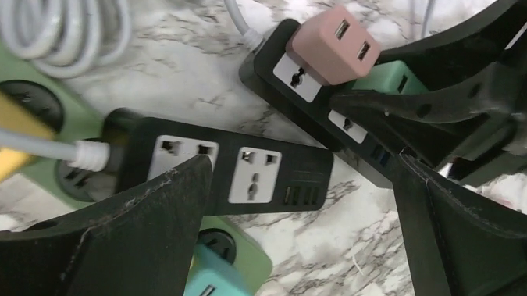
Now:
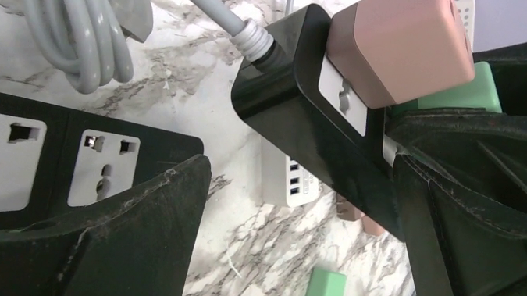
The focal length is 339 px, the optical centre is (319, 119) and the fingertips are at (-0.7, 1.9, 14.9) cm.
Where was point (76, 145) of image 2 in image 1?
[235, 159]
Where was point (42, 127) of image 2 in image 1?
[215, 146]
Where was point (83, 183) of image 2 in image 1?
[239, 187]
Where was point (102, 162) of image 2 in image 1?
[253, 171]
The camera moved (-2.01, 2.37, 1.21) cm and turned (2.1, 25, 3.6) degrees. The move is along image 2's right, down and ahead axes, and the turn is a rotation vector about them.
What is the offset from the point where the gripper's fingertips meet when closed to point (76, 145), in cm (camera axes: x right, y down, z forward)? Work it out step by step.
Match in image 1: (235, 159)
Lens distortion: small
Corrected for the turn = (235, 159) rotated by (-2.1, -25, -3.6) degrees = (48, 195)
Parallax in y = 195 − 145 = 50 px
Pixels from centre = 195 − 119 = 76 px
Depth = (focal length × move down − pixels from centre × move ahead) / parallax = (339 × 2.37 − 76 × 1.21) / 50 = (803.43 − 91.96) / 50 = 711.47 / 50 = 14.2 cm
Right of the camera = (x − centre x) × depth / focal length = (76 − 319) × 14.2 / 339 = -10.2 cm
Down from the camera = (y − centre y) × depth / focal length = (145 − 119) × 14.2 / 339 = 1.1 cm
From the fingertips = (right, down, depth) − fingertips = (-10.2, 1.1, 14.2) − (-0.7, 1.9, 14.9) = (-9.5, -0.8, -0.7) cm
Between the fingers? no
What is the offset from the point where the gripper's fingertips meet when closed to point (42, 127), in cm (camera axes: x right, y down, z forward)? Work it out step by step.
Match in image 1: (215, 146)
Lens distortion: small
Corrected for the turn = (215, 146) rotated by (-2.1, -25, -3.6) degrees = (15, 182)
Parallax in y = 182 − 127 = 55 px
Pixels from centre = 182 − 119 = 63 px
Depth = (focal length × move down − pixels from centre × move ahead) / parallax = (339 × 2.37 − 63 × 1.21) / 55 = (803.43 − 76.23) / 55 = 727.2 / 55 = 13.2 cm
Right of the camera = (x − centre x) × depth / focal length = (42 − 319) × 13.2 / 339 = -10.8 cm
Down from the camera = (y − centre y) × depth / focal length = (127 − 119) × 13.2 / 339 = 0.3 cm
From the fingertips = (right, down, depth) − fingertips = (-10.8, 0.3, 13.2) − (-0.7, 1.9, 14.9) = (-10.1, -1.6, -1.7) cm
Between the fingers? no
